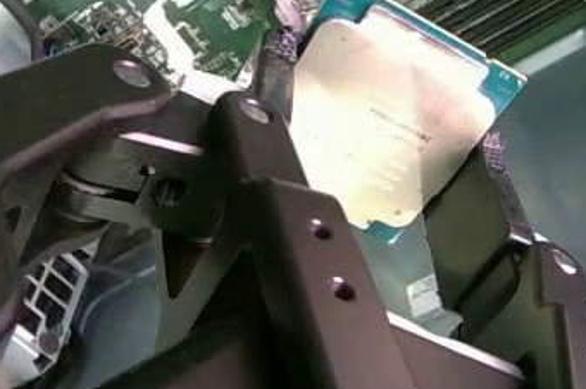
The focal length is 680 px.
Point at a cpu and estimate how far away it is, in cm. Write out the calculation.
Pixel: (398, 124)
Edges: (294, 66), (461, 162)
Size in pixels = √((461 - 294)² + (162 - 66)²) = 193 px
Real size ≈ 4.3 cm
Depth = focal length × real size / size in pixels = 680 × 4.3 / 193 = 15.2 cm
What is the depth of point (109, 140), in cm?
9.9
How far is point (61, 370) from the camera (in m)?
0.33
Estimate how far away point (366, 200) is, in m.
0.16
